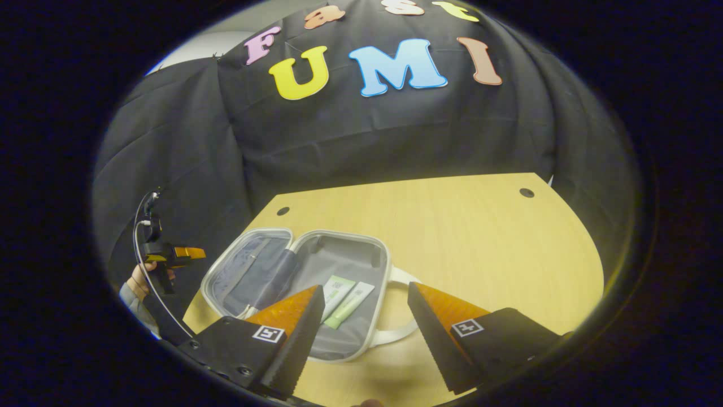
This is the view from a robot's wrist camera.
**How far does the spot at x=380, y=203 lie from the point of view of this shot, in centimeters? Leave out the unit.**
54.9

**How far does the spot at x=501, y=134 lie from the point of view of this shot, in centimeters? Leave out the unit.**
51.4

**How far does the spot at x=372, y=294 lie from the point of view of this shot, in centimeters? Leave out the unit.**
31.3

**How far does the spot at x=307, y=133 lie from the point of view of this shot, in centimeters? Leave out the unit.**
74.2

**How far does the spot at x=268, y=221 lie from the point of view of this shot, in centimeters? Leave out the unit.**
63.7

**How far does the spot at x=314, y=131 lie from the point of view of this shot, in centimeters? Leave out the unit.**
73.0

